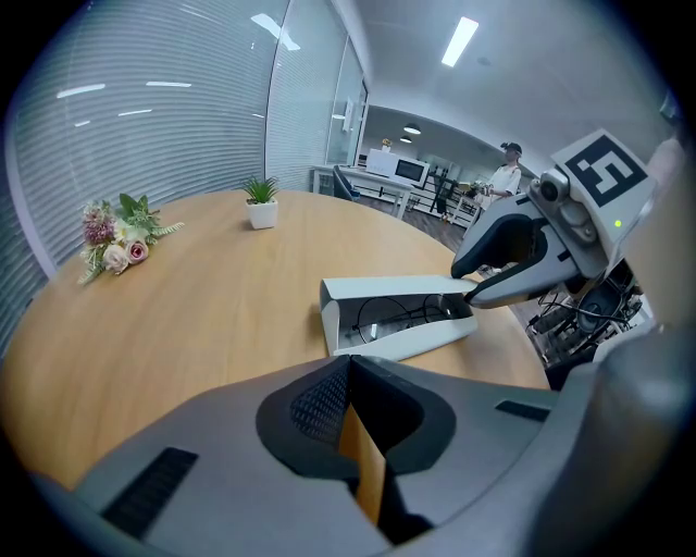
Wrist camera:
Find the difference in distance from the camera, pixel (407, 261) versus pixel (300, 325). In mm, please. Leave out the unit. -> 127
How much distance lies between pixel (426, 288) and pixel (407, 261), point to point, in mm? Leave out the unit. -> 144
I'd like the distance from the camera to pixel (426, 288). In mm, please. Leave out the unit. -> 134
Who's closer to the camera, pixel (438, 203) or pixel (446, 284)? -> pixel (446, 284)
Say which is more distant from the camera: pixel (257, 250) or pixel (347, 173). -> pixel (347, 173)
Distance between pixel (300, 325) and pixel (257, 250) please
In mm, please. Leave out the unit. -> 145
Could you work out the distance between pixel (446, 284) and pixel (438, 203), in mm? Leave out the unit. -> 4421
